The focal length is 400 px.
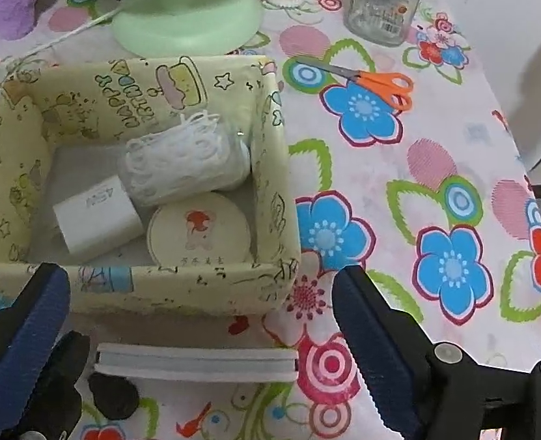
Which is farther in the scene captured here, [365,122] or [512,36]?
[512,36]

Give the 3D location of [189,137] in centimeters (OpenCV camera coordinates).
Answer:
(-5.7, -5.8, 27.7)

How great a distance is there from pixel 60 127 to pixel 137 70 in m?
0.092

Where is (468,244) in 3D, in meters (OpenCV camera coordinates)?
(0.173, 0.026, 0.320)

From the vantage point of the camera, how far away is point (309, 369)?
0.268 meters

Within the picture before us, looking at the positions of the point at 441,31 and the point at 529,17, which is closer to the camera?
the point at 441,31

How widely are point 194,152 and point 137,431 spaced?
20.1 centimetres

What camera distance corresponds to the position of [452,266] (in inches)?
12.20

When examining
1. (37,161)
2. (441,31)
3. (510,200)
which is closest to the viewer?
(37,161)

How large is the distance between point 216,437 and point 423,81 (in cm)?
38.8

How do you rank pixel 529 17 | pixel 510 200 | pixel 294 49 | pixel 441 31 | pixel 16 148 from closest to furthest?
pixel 16 148 < pixel 510 200 < pixel 294 49 < pixel 441 31 < pixel 529 17

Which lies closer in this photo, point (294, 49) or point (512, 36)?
point (294, 49)

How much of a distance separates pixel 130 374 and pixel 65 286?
13.8cm

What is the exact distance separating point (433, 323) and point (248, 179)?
0.186 m

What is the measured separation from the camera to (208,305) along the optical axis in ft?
0.779

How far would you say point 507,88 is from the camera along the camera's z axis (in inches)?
27.66

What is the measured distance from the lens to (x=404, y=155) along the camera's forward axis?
0.352 meters

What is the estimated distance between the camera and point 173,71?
0.836ft

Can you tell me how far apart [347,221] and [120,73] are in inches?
8.10

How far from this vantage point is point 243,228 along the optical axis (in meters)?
0.289

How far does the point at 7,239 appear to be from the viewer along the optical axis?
22.8 cm

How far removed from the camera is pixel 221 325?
276mm

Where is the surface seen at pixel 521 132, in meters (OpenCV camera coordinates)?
(0.630, -0.186, 0.837)
